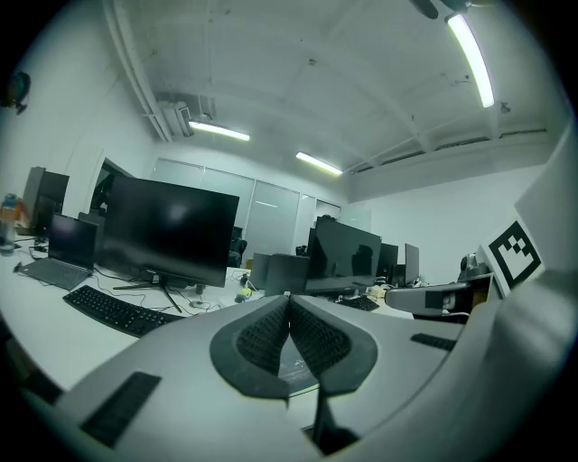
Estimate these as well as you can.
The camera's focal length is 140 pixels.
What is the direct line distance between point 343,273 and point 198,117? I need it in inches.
About 167.0 inches, straight-line.
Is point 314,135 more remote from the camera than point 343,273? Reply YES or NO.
YES
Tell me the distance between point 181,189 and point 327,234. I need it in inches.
That's roughly 26.9 inches.
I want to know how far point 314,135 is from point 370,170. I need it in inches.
About 90.4 inches.
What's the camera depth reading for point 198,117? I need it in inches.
That's 96.2 inches.
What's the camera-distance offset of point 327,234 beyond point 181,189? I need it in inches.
Just about 8.7 inches.
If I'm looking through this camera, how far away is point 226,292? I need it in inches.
It's roughly 26.2 inches from the lens.
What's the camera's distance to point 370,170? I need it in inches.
About 159.2 inches.
